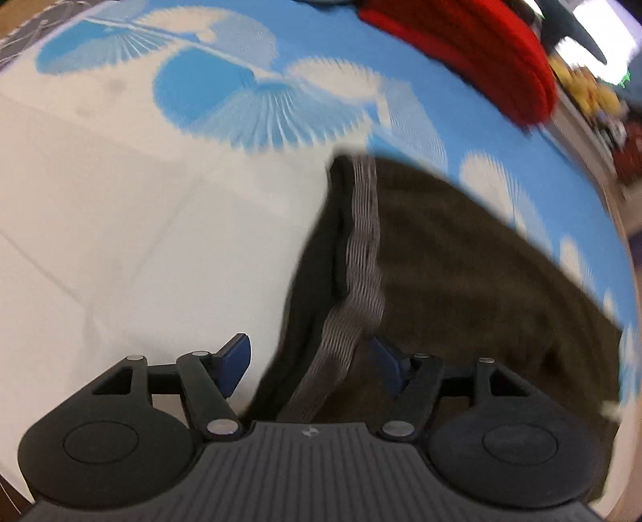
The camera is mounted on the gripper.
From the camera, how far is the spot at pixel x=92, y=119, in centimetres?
24.7 centimetres.
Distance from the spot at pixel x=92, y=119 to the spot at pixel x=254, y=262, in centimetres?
I get 27.2 centimetres.
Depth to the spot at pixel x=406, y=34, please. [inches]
I'd estimate 21.4 inches.
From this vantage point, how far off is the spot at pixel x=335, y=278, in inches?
That's 9.5 inches.
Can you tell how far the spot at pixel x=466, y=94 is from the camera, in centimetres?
57.9 centimetres, roughly.
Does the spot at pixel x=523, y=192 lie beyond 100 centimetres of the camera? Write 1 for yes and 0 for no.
0
